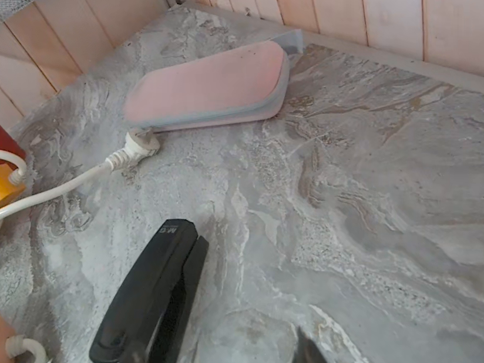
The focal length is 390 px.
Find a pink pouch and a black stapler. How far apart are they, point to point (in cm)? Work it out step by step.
Pink pouch: at (221, 89), depth ≈ 36.5 cm
Black stapler: at (150, 307), depth ≈ 22.3 cm
Gap across the image ≈ 13.8 cm
Depth gap = 36.5 - 22.3 = 14.2 cm
Straight-line distance = √(gap across the image² + depth gap²) = √(13.8² + 14.2²) = 19.8 cm
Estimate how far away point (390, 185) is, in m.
0.265
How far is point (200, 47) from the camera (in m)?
0.530
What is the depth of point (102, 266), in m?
0.325
